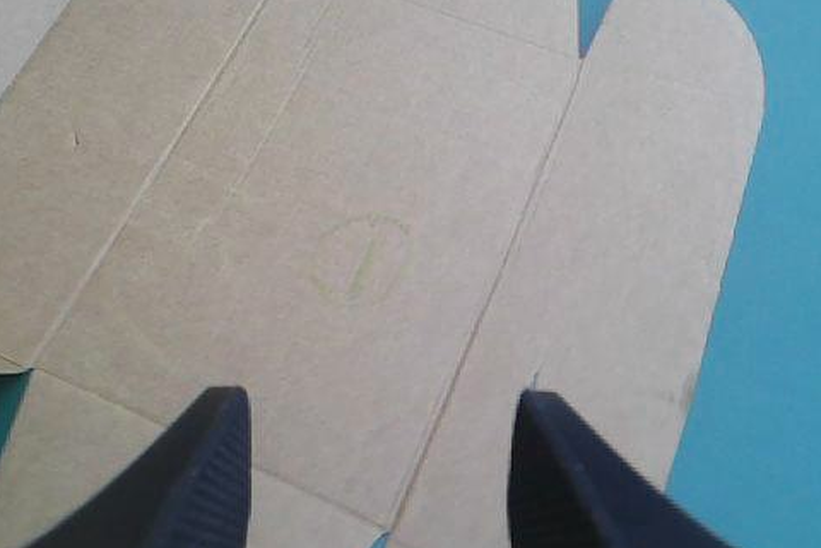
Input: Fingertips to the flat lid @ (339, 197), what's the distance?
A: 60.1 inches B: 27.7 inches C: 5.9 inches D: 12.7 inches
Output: D
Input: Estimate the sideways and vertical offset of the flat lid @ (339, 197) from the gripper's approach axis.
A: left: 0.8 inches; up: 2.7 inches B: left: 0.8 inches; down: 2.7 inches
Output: B
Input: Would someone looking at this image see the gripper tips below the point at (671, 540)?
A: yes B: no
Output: B
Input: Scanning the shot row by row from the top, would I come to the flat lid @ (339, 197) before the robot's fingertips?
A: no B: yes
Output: B
